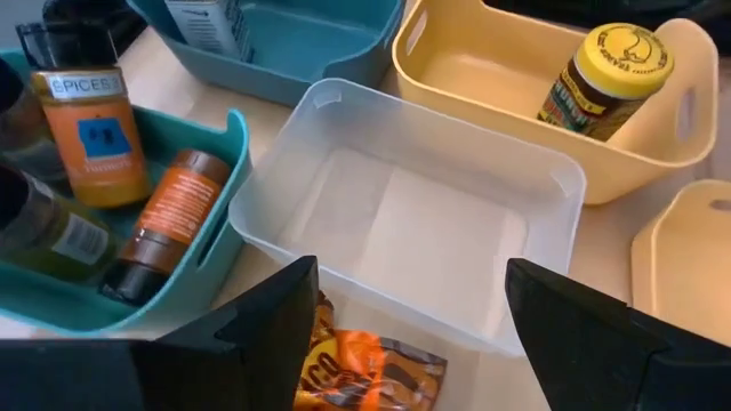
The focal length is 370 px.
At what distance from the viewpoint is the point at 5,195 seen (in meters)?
0.18

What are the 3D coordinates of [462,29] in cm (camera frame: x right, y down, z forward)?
(8.5, -16.5, 33.5)

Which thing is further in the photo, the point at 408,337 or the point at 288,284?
the point at 408,337

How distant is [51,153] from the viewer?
0.799 ft

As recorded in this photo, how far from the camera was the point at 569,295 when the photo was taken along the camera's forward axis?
0.257 feet

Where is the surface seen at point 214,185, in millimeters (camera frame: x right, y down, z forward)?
(-105, -16, 251)

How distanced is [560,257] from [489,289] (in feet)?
0.19

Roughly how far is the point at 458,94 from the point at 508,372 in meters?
0.23

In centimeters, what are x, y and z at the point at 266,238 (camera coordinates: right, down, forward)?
(-7.2, 2.0, 25.9)

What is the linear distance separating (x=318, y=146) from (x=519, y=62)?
0.20 meters

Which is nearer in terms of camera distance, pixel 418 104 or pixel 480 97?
pixel 418 104

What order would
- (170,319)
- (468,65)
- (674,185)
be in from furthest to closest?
(468,65) → (674,185) → (170,319)

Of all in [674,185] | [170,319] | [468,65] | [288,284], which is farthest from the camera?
[468,65]

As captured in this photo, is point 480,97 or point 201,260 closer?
point 201,260

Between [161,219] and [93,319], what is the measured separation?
6.6 centimetres

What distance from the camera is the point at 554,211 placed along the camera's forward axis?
10.32 inches

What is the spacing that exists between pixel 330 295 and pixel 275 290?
0.594 ft

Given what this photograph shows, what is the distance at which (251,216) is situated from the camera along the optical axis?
0.731 ft

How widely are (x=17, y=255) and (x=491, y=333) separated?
0.28 m

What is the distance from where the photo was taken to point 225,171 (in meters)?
0.26

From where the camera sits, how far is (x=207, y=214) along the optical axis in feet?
0.80

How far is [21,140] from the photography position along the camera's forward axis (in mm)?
229

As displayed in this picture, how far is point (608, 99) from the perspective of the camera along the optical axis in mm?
213
